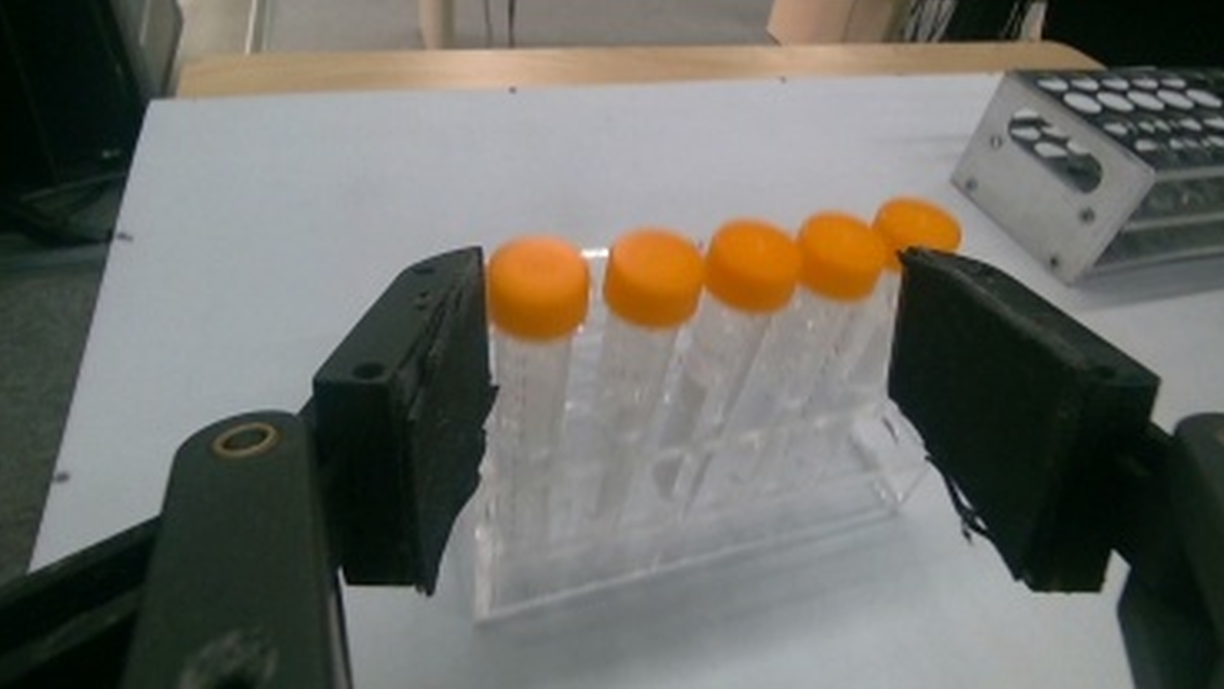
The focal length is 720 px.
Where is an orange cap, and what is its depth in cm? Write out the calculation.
Location: (537, 271)
Edge pixels: (537, 237), (537, 337)
Size in the image = 337 - 237 = 100 px
Physical size: about 2.1 cm
Depth = focal length * physical size / size in the image = 720 * 2.1 / 100 = 15.1 cm
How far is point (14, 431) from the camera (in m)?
0.96
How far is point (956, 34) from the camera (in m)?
1.53
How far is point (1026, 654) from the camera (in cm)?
22.3
